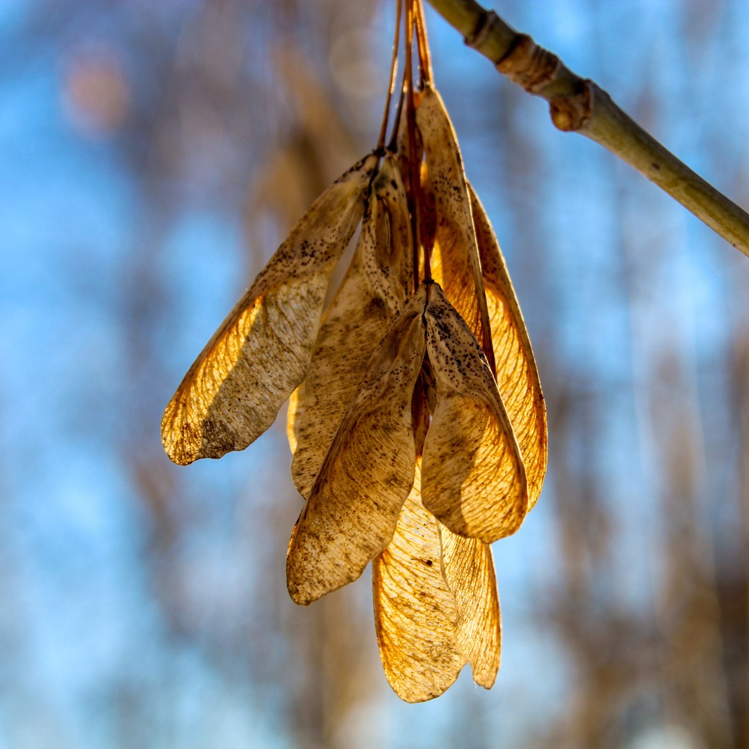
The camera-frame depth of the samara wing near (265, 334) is 111 mm.
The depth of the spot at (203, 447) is 111 mm.
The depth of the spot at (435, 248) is 115 mm.
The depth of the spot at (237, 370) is 111 mm.
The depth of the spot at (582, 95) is 101 mm.
